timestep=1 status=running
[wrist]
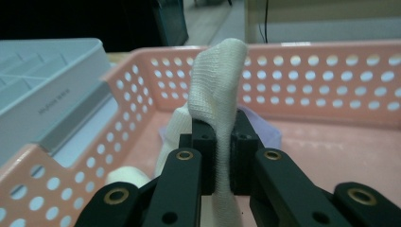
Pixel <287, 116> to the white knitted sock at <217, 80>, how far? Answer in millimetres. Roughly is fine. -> about 161 millimeters
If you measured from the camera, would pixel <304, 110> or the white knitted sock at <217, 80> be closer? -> the white knitted sock at <217, 80>
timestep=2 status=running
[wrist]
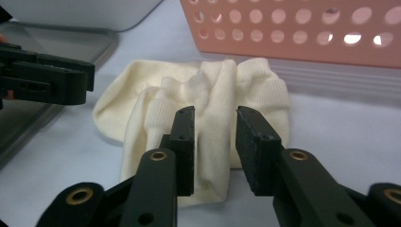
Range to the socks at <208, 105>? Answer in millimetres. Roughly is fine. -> about 111 millimeters
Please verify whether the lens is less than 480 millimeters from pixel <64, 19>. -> yes
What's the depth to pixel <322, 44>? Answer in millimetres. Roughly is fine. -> about 138 millimeters
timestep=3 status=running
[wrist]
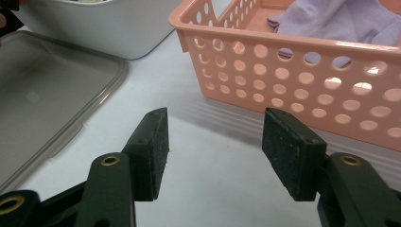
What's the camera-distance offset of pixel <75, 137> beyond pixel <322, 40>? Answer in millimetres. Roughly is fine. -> about 100 millimeters
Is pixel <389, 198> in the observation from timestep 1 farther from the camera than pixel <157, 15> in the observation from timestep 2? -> no
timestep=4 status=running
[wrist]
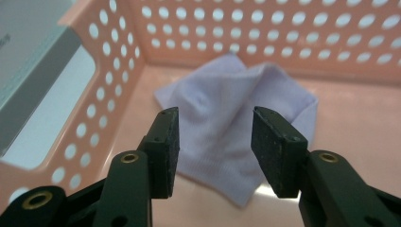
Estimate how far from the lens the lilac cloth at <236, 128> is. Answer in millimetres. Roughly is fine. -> about 137 millimeters
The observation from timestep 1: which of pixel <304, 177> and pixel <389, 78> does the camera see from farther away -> pixel <389, 78>
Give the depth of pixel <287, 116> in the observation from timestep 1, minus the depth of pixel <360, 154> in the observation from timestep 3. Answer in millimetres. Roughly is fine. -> 81 millimeters
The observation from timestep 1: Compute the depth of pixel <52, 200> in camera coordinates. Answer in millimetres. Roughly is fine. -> about 150 millimeters
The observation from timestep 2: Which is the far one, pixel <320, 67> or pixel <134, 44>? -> pixel <134, 44>
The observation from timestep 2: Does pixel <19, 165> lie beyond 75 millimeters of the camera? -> yes
